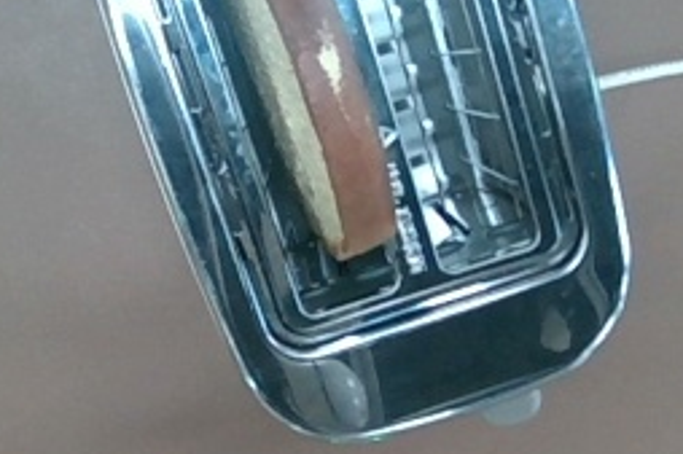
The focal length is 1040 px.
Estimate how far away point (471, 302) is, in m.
0.372
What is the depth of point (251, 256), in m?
0.370
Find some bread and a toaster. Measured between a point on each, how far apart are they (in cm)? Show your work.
Bread: at (310, 92), depth ≈ 30.6 cm
Toaster: at (471, 339), depth ≈ 37.5 cm
Offset in the image plane ≈ 9.5 cm
Depth offset = 37.5 - 30.6 = 6.9 cm
Total distance = √(offset in the image plane² + depth offset²) = √(9.5² + 6.9²) = 11.7 cm
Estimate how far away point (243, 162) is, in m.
0.366
